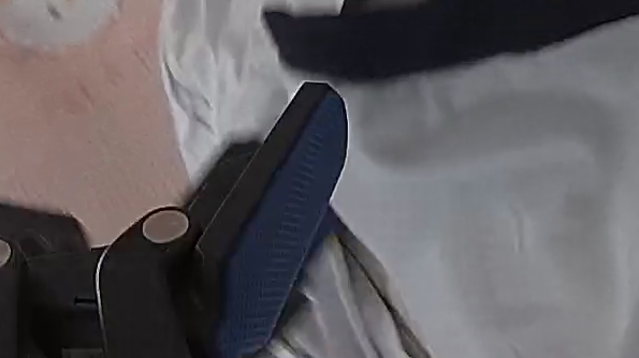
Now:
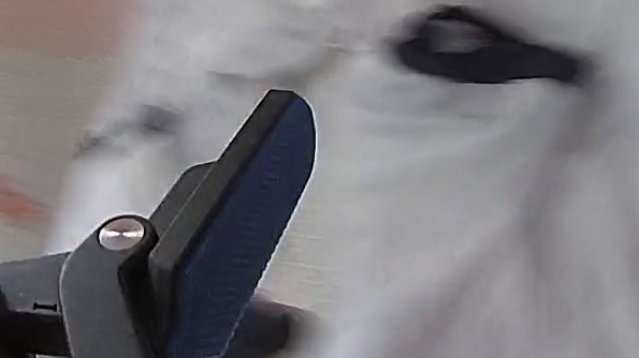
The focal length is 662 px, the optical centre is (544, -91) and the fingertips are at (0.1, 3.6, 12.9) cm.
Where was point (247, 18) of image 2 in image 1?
[256, 101]
